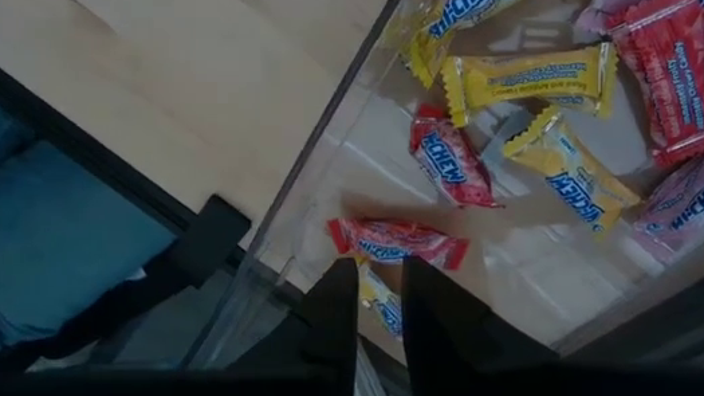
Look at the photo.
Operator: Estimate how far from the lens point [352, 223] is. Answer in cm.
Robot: 20.5 cm
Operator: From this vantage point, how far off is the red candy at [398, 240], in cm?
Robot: 19.9 cm
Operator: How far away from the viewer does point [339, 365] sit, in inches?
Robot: 2.5 in
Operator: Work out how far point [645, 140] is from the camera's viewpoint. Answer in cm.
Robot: 17.4 cm
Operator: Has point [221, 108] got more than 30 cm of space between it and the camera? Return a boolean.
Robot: false
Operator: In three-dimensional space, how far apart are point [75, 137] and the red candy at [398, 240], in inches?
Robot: 6.7 in
